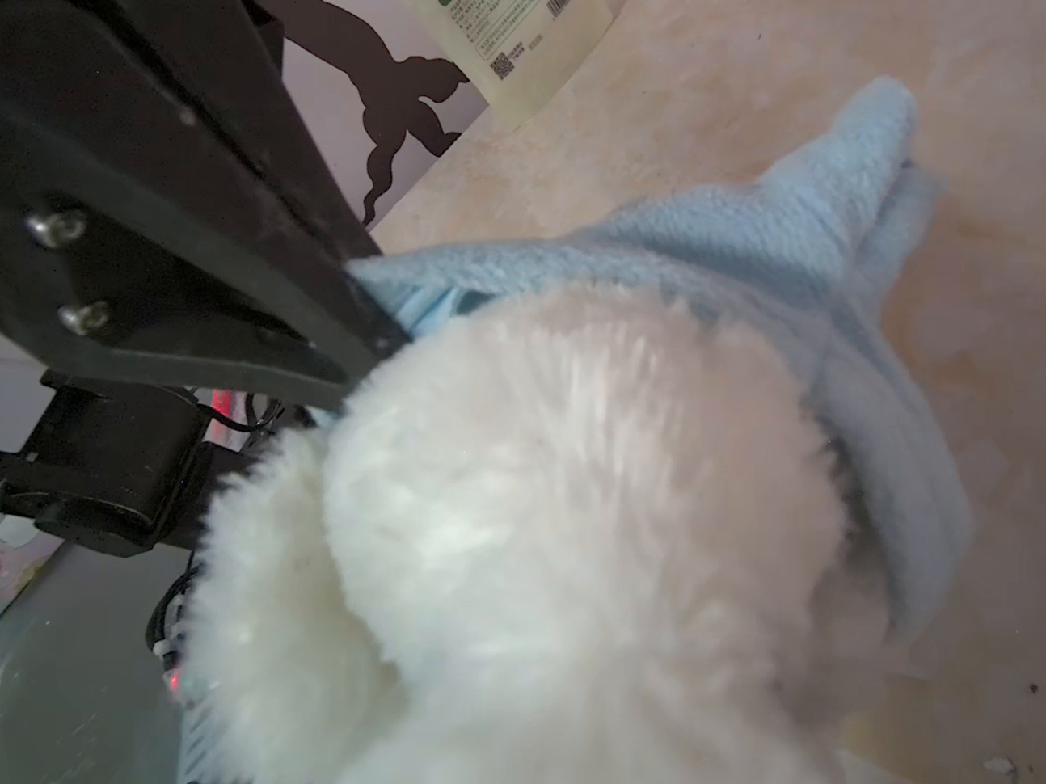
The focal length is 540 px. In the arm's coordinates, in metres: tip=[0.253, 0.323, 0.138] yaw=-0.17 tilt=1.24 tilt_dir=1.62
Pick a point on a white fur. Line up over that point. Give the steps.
White fur: at (557, 606)
Where the gripper would land: (799, 712)
Error right in the image ≈ 0.021 m (measured parallel to the ground, though from here the point appears left of the landing spot)
Error up in the image ≈ -0.009 m (measured parallel to the ground, though from here the point appears above the landing spot)
Image right, in the arm's axes = (cos(yaw), sin(yaw)) = (cos(-0.17), sin(-0.17)) = (0.986, -0.169)
Image up, in the arm's axes = (-sin(yaw), cos(yaw)) = (0.169, 0.986)
Move = error right * image right + error up * image up = 0.021 * (0.986, -0.169) + (-0.009) * (0.169, 0.986) = (0.019, -0.012) m
Goal = tip + move = (0.253, 0.323) + (0.019, -0.012) = (0.272, 0.311) m
Length of the move = sqrt(0.019^2 + (-0.012)^2) = 0.022 m
Lined up before the move (within 0.02 m)? 0.022 >= 0.02, so no
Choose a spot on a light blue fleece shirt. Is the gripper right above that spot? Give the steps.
Light blue fleece shirt: at (783, 252)
Where the gripper would land: (799, 712)
Error right in the image ≈ 0.047 m (measured parallel to the ground, though from here the point appears left of the landing spot)
Error up in the image ≈ 0.056 m
Image right, in the arm's axes = (cos(yaw), sin(yaw)) = (cos(-0.17), sin(-0.17)) = (0.986, -0.169)
Image up, in the arm's axes = (-sin(yaw), cos(yaw)) = (0.169, 0.986)
Move = error right * image right + error up * image up = 0.047 * (0.986, -0.169) + 0.056 * (0.169, 0.986) = (0.056, 0.047) m
Goal = tip + move = (0.253, 0.323) + (0.056, 0.047) = (0.309, 0.370) m
Length of the move = sqrt(0.056^2 + 0.047^2) = 0.073 m
Lined up (within 0.02 m)? 0.073 >= 0.02, so no
